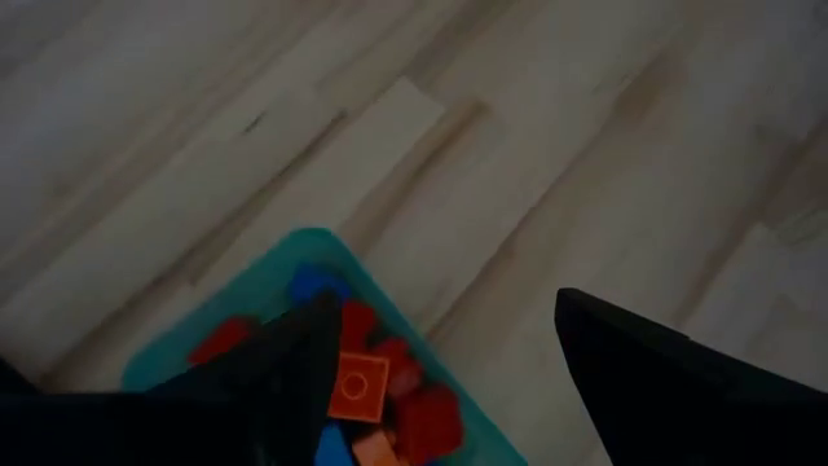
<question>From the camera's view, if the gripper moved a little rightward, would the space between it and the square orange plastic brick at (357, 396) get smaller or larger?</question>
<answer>larger</answer>
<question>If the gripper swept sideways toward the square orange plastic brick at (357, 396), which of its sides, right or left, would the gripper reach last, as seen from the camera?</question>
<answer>left</answer>
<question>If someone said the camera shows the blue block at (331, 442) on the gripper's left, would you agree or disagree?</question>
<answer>agree</answer>
